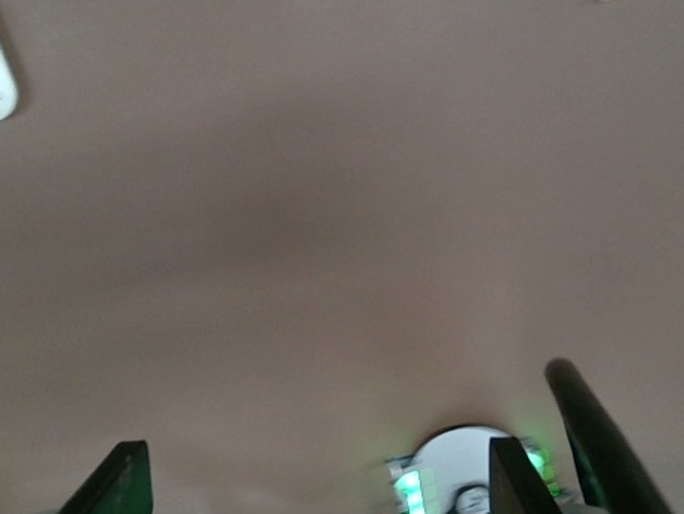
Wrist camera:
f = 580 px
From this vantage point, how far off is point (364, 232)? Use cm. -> 64 centimeters.
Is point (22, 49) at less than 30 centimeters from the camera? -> No.
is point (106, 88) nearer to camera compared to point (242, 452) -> Yes.
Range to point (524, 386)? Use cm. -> 71 centimeters.
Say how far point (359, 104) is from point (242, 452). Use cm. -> 48 centimeters.
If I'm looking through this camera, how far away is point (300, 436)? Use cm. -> 76 centimeters.
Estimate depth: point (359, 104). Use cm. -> 58 centimeters.
